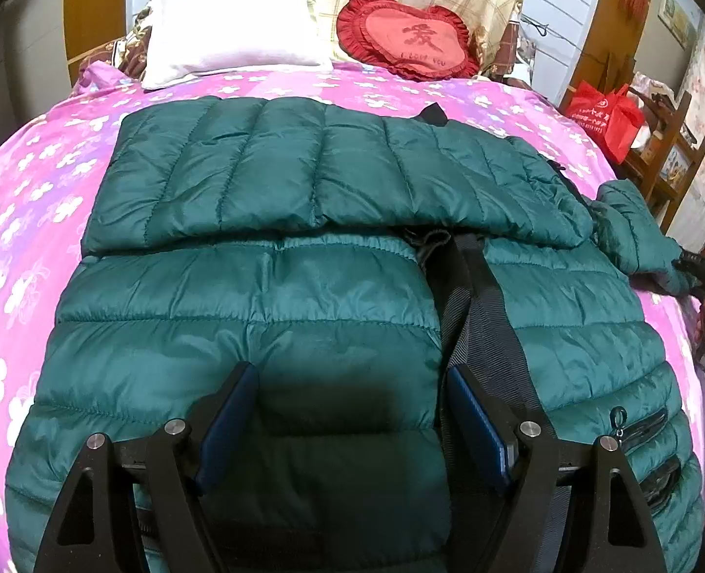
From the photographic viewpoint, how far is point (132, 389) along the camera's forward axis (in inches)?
3.68

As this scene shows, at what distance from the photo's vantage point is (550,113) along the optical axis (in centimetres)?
66.4

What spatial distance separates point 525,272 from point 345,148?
14.0cm

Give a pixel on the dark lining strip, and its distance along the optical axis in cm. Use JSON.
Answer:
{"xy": [482, 317], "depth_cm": 13.9}

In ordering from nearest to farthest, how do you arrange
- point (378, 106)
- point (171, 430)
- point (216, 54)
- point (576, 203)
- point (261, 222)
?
point (171, 430)
point (261, 222)
point (576, 203)
point (378, 106)
point (216, 54)

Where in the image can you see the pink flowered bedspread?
(27, 189)

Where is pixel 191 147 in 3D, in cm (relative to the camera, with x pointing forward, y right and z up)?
(16.3, -10.6, 9.3)

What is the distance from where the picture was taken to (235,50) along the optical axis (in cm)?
45.1

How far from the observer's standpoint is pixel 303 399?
10.4 cm

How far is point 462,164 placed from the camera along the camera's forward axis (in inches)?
8.69

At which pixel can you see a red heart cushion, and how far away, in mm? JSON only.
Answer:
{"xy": [403, 38], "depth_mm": 644}

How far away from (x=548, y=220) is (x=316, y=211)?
172 mm

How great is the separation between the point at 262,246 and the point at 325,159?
0.064 metres

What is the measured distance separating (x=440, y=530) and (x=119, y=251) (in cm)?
20.1

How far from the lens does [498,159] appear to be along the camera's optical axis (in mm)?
237

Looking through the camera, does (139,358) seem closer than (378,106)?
Yes

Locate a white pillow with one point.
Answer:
(229, 27)

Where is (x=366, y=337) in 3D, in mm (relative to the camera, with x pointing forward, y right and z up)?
(126, 6, -21)

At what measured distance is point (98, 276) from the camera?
0.394 feet

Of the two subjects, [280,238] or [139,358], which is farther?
[280,238]

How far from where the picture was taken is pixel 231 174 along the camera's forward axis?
152 millimetres

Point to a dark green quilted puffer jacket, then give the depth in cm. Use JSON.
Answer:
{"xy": [267, 287], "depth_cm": 13.3}
